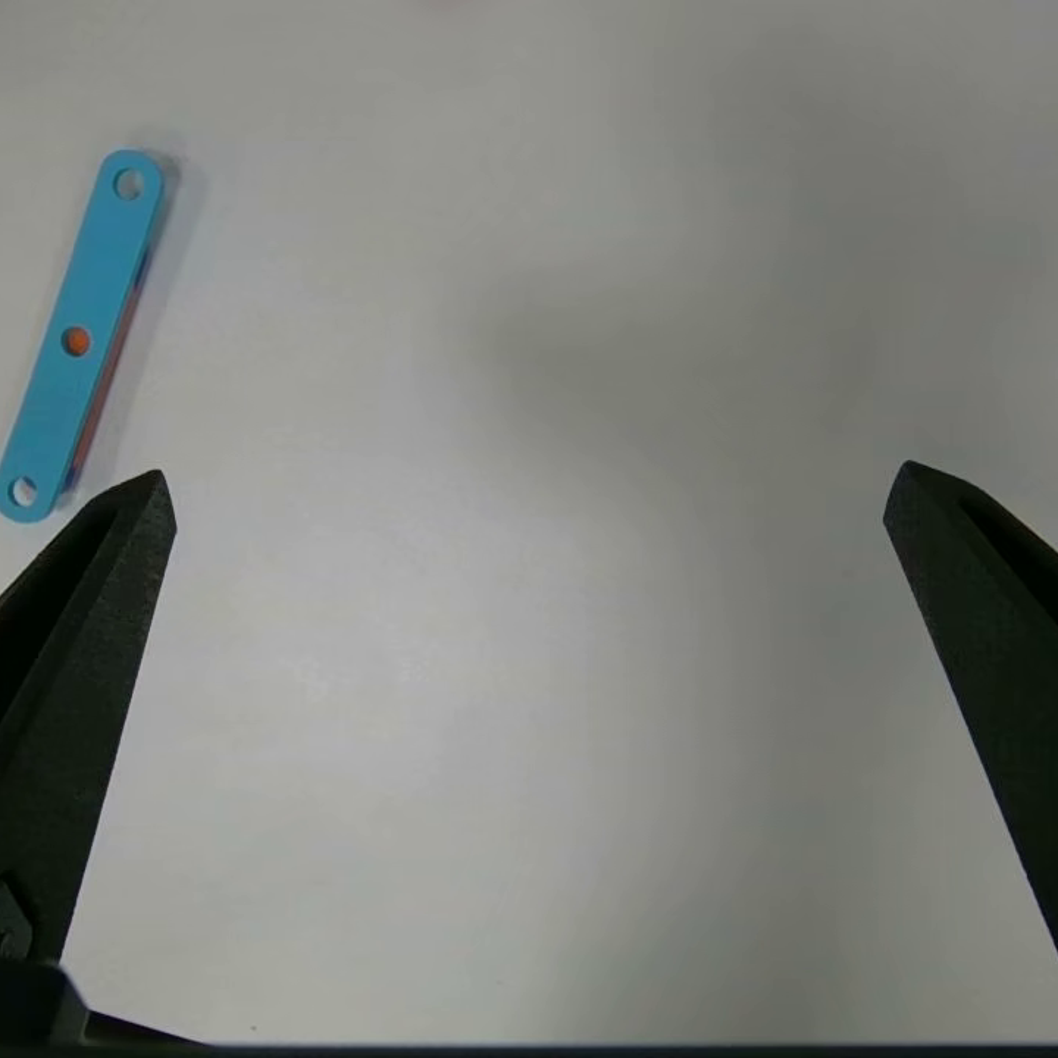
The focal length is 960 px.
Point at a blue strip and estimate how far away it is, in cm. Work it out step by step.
Pixel: (119, 218)
Endpoints: (18, 521), (142, 153)
Span in the image = sqrt((142 - 18)^2 + (521 - 153)^2) = 388 px
Actual span: about 11.9 cm
Depth = focal length * actual span / span in the image = 960 * 11.9 / 388 = 29.4 cm
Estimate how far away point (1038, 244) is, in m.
0.281
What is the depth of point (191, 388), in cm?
30.4
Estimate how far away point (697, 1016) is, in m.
0.313
